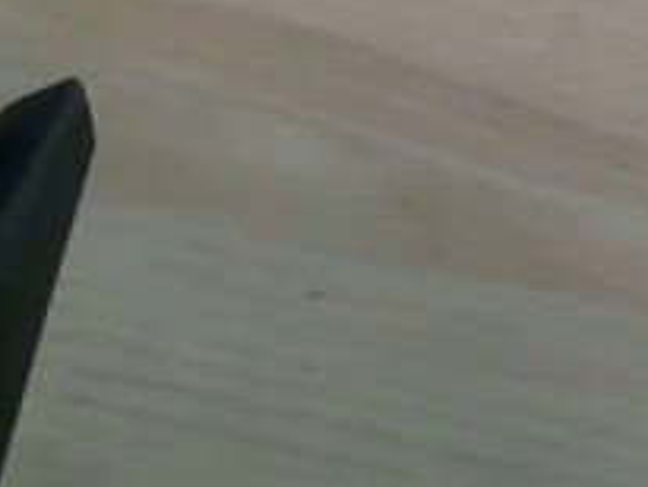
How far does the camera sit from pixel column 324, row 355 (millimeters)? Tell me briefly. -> Maybe 168 millimetres.
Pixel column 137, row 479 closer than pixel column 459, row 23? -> Yes.
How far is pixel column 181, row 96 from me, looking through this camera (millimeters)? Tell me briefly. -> Depth: 210 millimetres.
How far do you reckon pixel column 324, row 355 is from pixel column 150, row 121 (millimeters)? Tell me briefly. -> Around 66 millimetres.
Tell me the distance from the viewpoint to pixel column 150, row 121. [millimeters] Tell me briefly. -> About 206 millimetres.
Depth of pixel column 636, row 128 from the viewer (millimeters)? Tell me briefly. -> 209 millimetres or so.
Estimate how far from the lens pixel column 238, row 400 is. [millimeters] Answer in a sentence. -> It's about 161 millimetres away.
